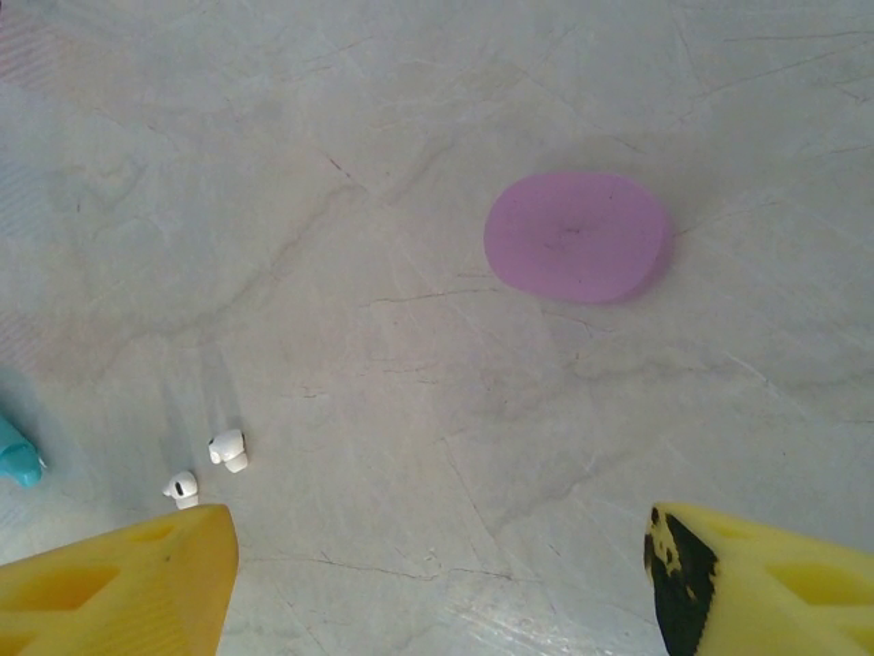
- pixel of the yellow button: Not in frame.
